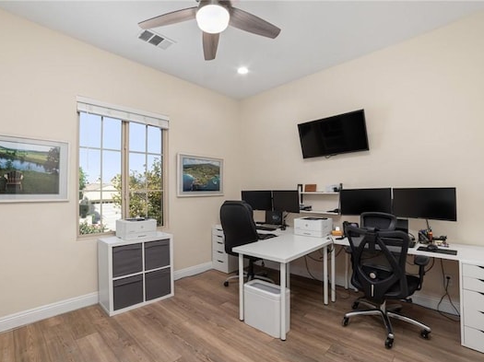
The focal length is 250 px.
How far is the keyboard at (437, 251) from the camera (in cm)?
227.3
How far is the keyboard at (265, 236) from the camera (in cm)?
331.0
